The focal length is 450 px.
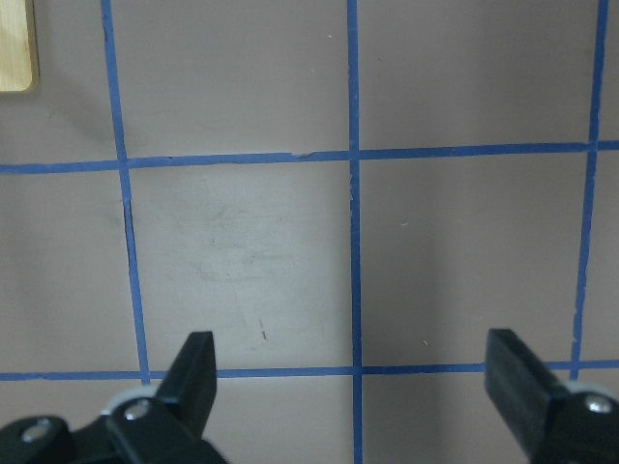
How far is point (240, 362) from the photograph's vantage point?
0.505 m

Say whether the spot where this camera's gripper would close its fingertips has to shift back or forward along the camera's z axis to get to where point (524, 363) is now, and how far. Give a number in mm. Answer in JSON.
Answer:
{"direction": "back", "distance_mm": 40}

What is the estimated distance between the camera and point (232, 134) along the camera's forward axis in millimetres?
460

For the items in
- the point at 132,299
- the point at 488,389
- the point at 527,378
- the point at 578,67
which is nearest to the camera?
the point at 527,378

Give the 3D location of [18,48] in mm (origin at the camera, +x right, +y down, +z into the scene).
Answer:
(-293, -178, 441)

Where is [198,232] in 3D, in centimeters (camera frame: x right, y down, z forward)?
(-12.5, 0.2, 47.9)

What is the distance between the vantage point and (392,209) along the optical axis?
47.1 centimetres

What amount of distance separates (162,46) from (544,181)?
0.408 metres

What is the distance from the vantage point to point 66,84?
1.490 ft

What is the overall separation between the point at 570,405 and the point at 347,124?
0.385m

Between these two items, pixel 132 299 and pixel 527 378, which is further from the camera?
pixel 132 299

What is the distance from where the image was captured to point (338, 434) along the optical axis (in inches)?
20.41

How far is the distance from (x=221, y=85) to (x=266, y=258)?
18.2 cm

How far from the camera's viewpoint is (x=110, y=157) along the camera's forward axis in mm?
466

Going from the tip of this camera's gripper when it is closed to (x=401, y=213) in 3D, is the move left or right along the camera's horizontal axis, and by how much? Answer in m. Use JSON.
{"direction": "right", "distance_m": 0.077}

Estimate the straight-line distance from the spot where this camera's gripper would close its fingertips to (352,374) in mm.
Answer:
368

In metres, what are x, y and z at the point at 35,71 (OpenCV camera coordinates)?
(-0.280, -0.159, 0.448)

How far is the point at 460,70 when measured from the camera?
1.460 ft

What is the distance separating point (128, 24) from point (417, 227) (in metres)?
0.354

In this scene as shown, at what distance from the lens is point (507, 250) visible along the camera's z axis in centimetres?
47.7

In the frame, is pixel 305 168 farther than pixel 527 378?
Yes

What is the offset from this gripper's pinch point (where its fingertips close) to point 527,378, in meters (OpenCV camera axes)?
(0.042, -0.001, -0.044)

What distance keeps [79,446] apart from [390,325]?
1.386 ft

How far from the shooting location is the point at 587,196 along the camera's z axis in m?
0.466

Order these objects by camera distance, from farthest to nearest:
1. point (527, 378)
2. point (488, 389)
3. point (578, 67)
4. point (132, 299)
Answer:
point (132, 299), point (578, 67), point (488, 389), point (527, 378)

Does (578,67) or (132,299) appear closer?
(578,67)

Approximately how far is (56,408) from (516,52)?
2.062ft
